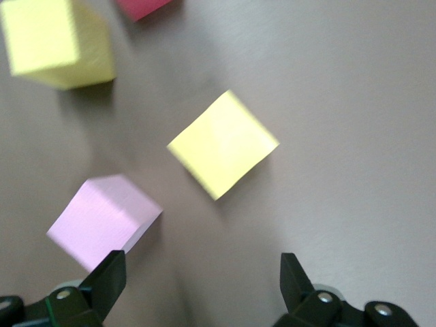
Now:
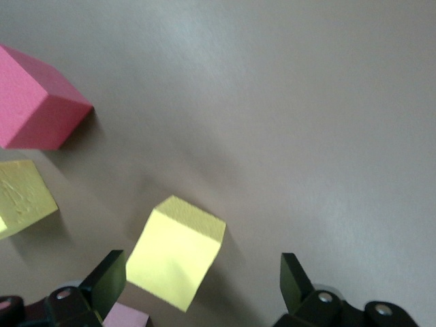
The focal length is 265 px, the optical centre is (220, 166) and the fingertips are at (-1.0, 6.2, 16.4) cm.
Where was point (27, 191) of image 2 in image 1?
[98, 45]
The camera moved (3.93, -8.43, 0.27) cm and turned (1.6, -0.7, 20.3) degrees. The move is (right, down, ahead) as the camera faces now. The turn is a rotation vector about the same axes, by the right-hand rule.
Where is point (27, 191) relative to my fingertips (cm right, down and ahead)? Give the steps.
Match in image 1: (98, 45)
Lens distortion: small
Without the rotation = (98, 45) rotated by (-1.6, 0.7, -20.3) degrees = (71, 103)
Parallax in y = 103 - 191 = -88 px
Pixels from centre = 103 - 166 = -63 px
Depth = (focal length · move down - pixels from centre · move ahead) / parallax = (265 · (-8.43) - (-63) · 0.27) / (-88) = (-2233.95 - (-17.01)) / (-88) = -2216.94 / (-88) = 25.2 cm
Right of the camera ≈ -18.6 cm
Down from the camera ≈ 2.4 cm
Offset = (right, down, depth) - fingertips = (-18.6, 2.4, 25.2) - (-1.0, 6.2, 16.4) = (-17.6, -3.8, 8.8) cm
Is that point where the fingertips would close? no
